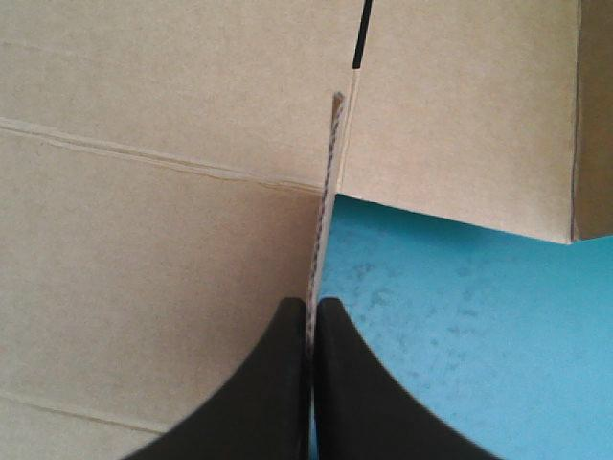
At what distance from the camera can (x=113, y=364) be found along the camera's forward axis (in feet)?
0.65

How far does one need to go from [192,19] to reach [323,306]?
0.18 m

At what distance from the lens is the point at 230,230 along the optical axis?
21.6 cm

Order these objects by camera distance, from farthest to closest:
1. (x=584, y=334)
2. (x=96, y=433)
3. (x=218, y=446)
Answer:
(x=584, y=334)
(x=96, y=433)
(x=218, y=446)

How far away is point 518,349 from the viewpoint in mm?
230

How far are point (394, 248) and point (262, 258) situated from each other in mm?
64

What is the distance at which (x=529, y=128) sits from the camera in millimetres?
240

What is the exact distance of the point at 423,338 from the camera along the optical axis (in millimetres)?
223

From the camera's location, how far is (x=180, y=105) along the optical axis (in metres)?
0.23

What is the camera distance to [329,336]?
9.7cm

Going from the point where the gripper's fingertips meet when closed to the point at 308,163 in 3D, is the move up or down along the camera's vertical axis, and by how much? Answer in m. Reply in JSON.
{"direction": "up", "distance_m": 0.054}

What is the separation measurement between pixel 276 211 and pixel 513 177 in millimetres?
116

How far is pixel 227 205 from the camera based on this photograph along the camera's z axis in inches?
8.61

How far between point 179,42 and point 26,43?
68 mm

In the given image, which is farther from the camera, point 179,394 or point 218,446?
point 179,394

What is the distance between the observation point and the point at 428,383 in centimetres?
21.9

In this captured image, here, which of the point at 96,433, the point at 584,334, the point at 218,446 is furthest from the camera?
the point at 584,334

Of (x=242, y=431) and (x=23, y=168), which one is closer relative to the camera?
(x=242, y=431)

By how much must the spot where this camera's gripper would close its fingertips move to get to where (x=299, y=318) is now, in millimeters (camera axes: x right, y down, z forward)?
(-3, -8, -18)

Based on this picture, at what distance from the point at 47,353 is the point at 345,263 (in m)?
0.13

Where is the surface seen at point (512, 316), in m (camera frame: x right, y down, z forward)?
(0.101, 0.053, 0.232)

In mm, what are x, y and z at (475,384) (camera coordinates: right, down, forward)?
(80, 83, 223)

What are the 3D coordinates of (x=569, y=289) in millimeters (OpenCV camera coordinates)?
(133, 41, 240)

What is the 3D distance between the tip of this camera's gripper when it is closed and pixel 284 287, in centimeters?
9.3

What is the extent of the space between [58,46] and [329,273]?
0.539 ft

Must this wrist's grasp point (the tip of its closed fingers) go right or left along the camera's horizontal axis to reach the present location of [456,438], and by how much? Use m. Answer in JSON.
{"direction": "right", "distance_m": 0.019}
